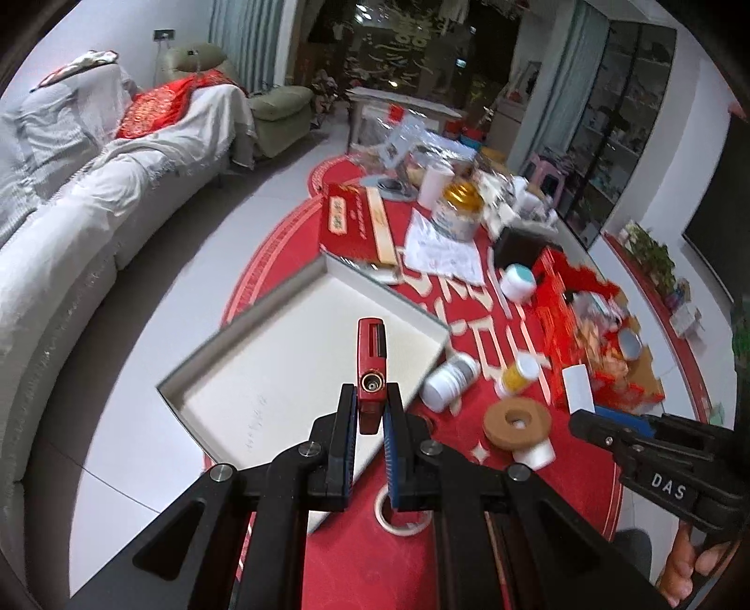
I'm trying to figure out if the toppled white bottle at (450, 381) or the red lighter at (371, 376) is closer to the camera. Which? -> the red lighter
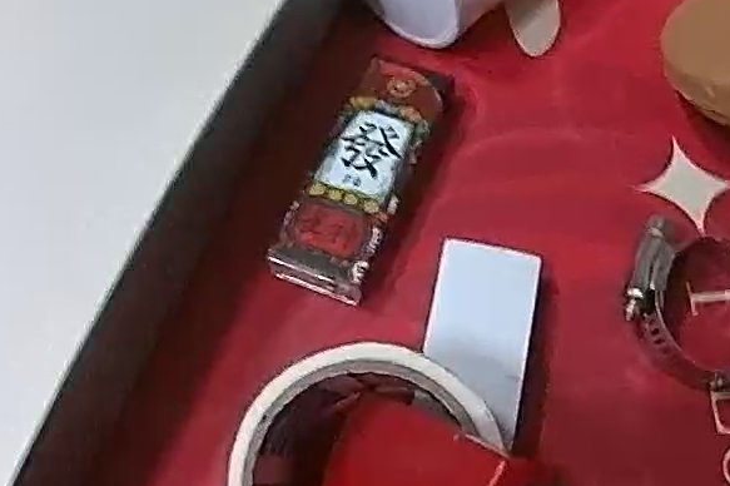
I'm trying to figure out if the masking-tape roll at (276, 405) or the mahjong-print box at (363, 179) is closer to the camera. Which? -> the masking-tape roll
